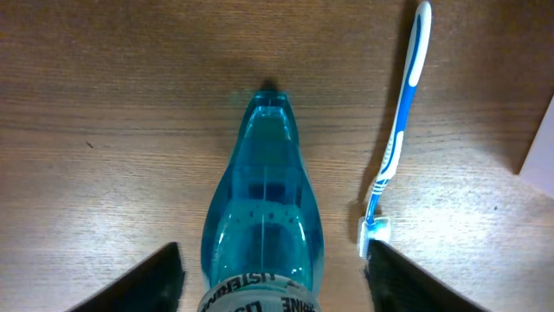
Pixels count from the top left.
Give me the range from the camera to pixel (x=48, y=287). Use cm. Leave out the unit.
26.0
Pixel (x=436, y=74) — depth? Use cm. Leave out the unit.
19.1
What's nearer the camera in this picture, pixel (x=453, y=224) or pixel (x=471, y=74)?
pixel (x=471, y=74)
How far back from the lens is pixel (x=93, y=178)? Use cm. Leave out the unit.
21.7
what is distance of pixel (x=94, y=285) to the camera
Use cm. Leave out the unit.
26.0
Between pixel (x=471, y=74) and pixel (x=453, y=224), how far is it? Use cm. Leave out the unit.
12.4
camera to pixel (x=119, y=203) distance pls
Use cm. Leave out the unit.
22.6
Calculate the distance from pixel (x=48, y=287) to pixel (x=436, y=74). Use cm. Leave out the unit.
37.6
